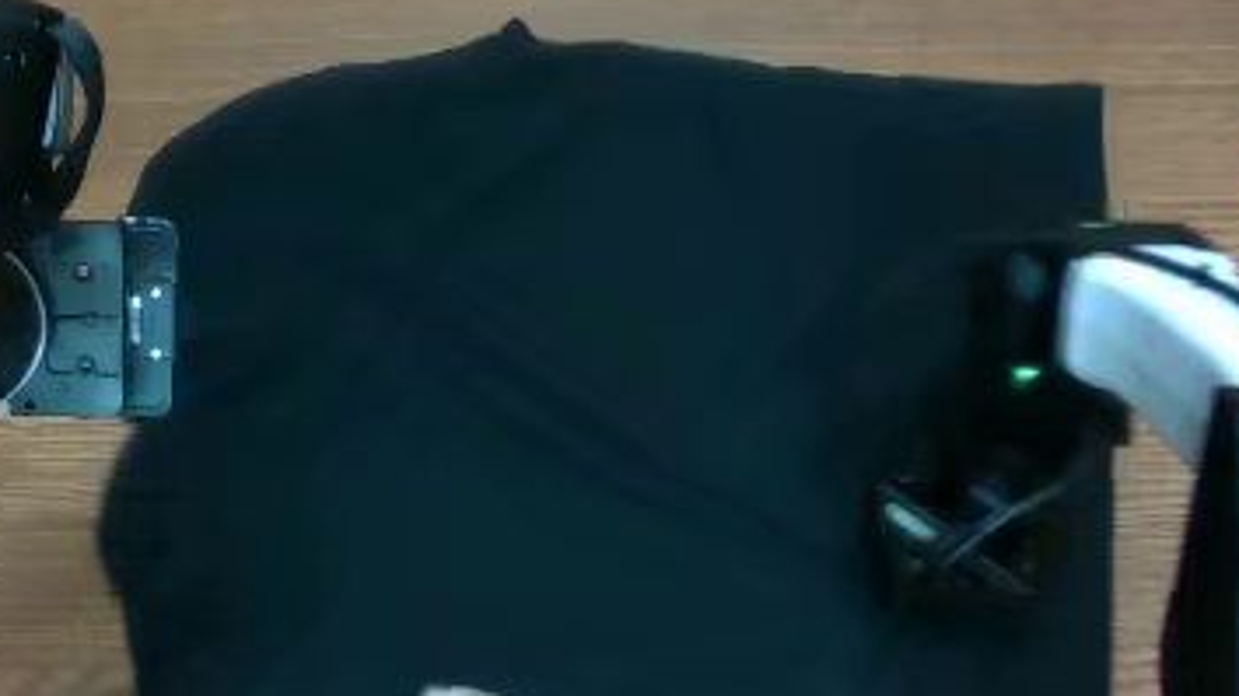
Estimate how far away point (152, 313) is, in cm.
54.5
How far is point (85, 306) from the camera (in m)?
0.523
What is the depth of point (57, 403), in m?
0.527
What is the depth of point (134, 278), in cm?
54.9
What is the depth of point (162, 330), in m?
0.546
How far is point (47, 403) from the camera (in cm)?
52.7
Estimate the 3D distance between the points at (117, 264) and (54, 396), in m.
0.049
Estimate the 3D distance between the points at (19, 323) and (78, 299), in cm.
5.4
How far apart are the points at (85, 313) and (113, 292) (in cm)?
1.2
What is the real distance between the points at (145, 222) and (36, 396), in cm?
7.1
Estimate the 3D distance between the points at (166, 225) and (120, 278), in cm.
3.4
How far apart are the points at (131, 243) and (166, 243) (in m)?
0.012
